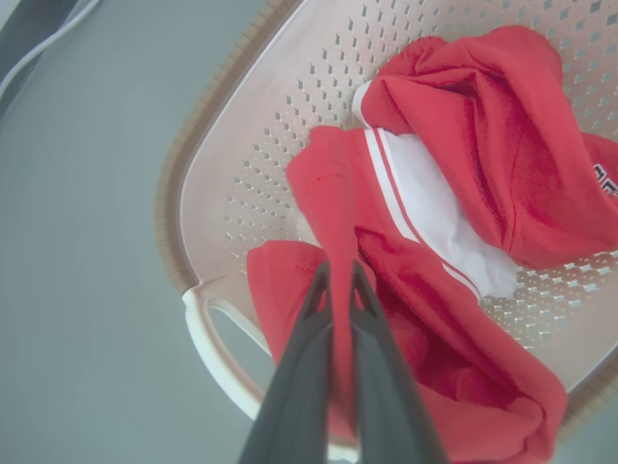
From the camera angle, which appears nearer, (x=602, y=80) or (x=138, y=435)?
(x=602, y=80)

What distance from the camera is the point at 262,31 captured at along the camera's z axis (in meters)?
0.19

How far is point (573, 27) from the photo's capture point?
17.1cm

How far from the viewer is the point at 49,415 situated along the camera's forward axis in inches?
14.64

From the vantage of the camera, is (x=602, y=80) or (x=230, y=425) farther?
(x=230, y=425)

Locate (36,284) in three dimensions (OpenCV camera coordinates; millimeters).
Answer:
(-312, 60, 382)

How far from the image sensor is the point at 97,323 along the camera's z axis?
14.35 inches

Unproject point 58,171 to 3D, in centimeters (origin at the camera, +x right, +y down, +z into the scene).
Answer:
(-28.3, -6.8, 38.4)

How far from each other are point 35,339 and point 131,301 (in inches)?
5.29

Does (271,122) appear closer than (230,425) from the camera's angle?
Yes

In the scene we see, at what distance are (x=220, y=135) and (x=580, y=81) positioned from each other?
23.9cm

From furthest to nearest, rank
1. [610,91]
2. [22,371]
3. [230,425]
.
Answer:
[22,371] > [230,425] > [610,91]

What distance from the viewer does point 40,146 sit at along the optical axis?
1.282 feet

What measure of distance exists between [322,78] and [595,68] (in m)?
0.18

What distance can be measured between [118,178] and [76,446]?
0.31 meters

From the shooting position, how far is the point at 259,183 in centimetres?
26.0

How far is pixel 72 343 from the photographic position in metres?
0.37

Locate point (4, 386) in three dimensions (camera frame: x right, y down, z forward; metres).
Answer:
(-0.362, 0.184, 0.385)

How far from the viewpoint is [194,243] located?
0.22 m

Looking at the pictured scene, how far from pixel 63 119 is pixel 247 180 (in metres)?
0.29

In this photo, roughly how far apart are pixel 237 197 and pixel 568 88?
247 mm

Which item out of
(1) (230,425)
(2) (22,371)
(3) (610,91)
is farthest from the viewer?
(2) (22,371)

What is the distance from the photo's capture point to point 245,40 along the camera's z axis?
181 mm
